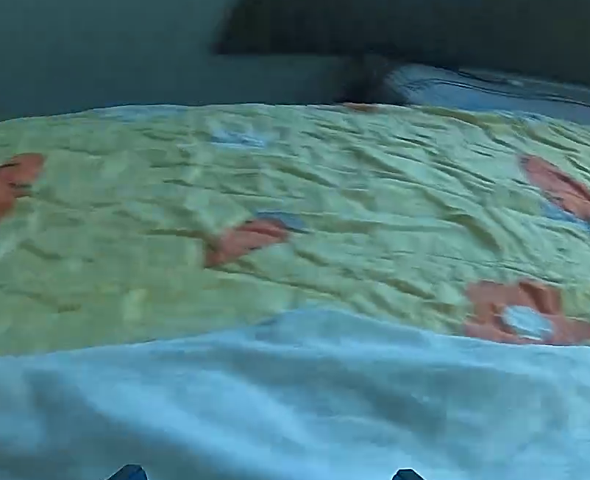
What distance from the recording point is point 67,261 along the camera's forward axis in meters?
0.36

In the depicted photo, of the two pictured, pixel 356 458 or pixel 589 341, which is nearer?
pixel 356 458

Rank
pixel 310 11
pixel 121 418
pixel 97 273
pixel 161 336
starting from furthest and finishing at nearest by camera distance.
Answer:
pixel 310 11
pixel 97 273
pixel 161 336
pixel 121 418

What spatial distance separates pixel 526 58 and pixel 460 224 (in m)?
1.30

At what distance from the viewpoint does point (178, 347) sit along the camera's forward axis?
25.4 cm

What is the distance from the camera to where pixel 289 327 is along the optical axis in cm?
26.6

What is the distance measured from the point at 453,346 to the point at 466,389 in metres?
0.03

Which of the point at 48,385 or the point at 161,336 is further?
the point at 161,336

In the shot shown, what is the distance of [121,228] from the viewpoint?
0.41 metres

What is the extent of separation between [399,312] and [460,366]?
0.267 ft

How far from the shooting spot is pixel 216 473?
18.0cm

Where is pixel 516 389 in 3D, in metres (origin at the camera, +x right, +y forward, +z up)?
(0.104, 0.233, -0.065)

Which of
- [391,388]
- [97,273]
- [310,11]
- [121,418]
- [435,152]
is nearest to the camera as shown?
[121,418]

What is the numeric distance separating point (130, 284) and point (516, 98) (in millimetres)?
1053

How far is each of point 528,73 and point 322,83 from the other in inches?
24.51

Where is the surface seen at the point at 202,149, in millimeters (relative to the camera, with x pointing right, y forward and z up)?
(-96, 572, 97)

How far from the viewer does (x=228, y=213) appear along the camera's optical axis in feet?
1.43

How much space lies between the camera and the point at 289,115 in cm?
71.5

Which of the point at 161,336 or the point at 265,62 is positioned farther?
the point at 265,62

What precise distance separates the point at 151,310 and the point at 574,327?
0.26 meters

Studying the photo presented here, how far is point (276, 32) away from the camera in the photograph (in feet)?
4.57

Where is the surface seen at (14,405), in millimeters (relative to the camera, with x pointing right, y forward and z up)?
(-121, 206, -67)

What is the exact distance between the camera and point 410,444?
0.22 metres
